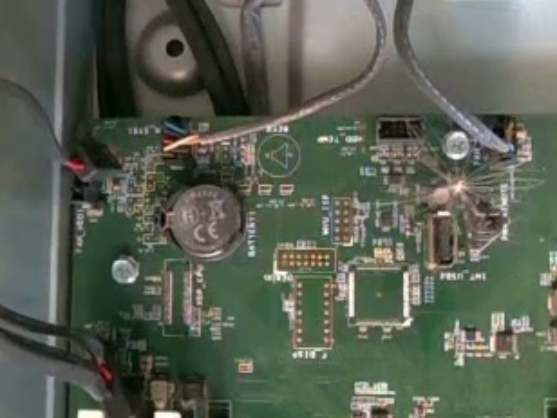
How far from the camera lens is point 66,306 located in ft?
0.687

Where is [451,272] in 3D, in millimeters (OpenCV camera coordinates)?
(48, 18, 199)

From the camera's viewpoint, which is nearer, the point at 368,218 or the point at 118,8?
the point at 368,218

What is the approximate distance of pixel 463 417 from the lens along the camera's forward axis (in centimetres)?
19.7

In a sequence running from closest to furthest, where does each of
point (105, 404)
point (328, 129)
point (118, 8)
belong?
1. point (105, 404)
2. point (328, 129)
3. point (118, 8)

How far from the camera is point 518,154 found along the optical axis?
0.199m

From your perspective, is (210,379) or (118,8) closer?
(210,379)

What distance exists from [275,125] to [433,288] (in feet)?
0.209

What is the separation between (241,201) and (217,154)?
0.016 m

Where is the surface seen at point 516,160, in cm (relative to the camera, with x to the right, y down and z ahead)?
(6.6, -1.4, 19.9)

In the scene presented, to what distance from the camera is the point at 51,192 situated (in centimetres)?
20.4

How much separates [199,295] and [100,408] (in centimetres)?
4.1

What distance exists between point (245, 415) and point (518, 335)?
79 millimetres

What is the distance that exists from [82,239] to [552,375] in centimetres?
13.8

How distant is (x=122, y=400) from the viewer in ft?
0.609

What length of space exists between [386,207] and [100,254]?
0.273ft

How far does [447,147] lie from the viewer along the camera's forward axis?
0.200 meters

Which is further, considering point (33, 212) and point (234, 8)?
point (234, 8)

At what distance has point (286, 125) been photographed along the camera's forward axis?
0.207 m

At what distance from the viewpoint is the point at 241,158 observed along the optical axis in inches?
8.18

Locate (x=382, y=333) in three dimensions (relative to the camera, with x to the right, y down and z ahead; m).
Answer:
(0.029, 0.035, 0.200)

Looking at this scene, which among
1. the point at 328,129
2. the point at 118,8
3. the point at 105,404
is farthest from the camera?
the point at 118,8

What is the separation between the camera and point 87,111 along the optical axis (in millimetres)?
220
